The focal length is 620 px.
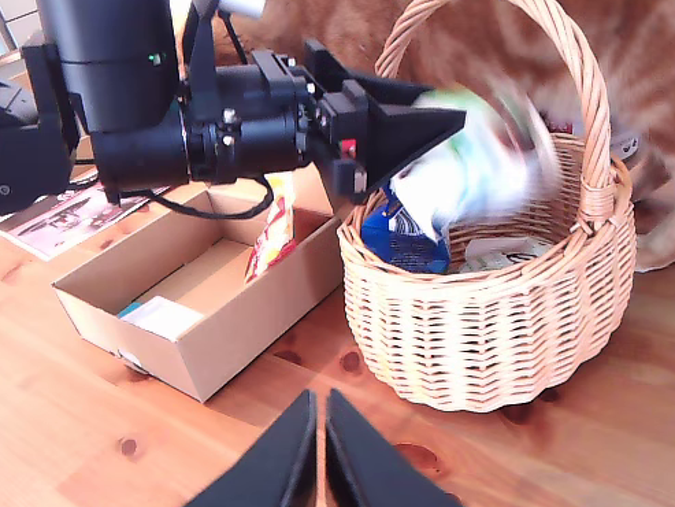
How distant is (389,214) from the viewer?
1.449ft

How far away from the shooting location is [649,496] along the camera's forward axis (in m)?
0.36

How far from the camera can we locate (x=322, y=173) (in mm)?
313

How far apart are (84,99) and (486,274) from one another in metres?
0.24

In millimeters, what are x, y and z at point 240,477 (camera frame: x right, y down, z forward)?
(-14, 33, 91)

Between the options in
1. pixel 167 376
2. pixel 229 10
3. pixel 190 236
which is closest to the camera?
pixel 229 10

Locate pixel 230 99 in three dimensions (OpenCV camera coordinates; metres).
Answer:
(-0.055, -0.078, 0.318)

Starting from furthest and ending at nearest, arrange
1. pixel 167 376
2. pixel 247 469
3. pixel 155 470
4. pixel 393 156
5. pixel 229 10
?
pixel 167 376
pixel 155 470
pixel 393 156
pixel 229 10
pixel 247 469

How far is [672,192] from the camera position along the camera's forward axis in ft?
1.68

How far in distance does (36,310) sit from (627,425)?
600mm

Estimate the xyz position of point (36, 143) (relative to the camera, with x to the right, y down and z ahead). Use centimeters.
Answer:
(-14.4, -5.3, 29.4)

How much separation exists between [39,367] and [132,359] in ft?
0.38

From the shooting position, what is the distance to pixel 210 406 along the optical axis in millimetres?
497

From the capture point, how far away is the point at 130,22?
0.28 m

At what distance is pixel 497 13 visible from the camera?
1.514ft

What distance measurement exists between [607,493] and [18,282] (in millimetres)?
683

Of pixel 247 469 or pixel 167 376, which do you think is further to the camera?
pixel 167 376

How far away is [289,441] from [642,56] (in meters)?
0.45

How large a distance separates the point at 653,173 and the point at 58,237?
717mm

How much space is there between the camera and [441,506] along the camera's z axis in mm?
84

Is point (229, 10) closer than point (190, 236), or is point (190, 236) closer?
point (229, 10)

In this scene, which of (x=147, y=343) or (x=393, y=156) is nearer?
(x=393, y=156)

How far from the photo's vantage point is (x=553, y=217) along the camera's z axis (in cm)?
52.4
